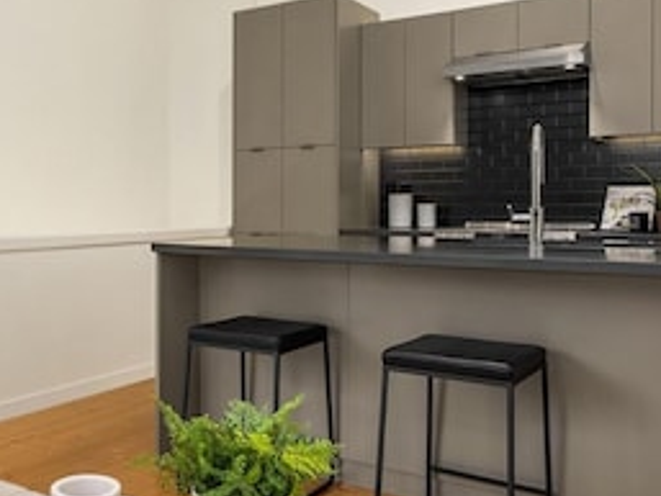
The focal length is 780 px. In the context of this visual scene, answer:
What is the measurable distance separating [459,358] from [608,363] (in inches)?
20.8

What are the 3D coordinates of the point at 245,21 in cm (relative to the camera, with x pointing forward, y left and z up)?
(503, 58, 150)

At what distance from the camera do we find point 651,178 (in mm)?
4632

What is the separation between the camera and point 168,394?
3138 mm

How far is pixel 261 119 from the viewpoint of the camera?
4.99 m

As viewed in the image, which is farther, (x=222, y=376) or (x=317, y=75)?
(x=317, y=75)

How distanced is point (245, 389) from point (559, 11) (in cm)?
280

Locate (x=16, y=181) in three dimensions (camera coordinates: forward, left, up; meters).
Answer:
(4.39, 1.89, 0.40)

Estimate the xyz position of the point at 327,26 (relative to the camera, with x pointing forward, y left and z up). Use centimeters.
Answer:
(475, 4, 136)

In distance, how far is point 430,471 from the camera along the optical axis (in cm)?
282

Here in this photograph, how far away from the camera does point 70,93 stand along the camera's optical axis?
479cm

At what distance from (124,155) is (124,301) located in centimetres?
122

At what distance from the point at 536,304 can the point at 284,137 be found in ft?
8.51

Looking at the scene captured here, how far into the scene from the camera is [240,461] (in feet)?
4.37

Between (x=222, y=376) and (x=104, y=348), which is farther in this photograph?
(x=104, y=348)

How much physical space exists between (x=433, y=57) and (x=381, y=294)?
7.62 feet

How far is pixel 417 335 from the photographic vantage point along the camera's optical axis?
2.86 meters

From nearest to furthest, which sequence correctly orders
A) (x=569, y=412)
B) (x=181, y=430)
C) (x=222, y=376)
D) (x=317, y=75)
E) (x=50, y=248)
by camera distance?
1. (x=181, y=430)
2. (x=569, y=412)
3. (x=222, y=376)
4. (x=50, y=248)
5. (x=317, y=75)

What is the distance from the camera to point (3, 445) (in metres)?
3.36

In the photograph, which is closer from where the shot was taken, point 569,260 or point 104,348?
point 569,260

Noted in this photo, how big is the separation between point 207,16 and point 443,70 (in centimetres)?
190

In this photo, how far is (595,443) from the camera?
2.65m

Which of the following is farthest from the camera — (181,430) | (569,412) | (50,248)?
(50,248)
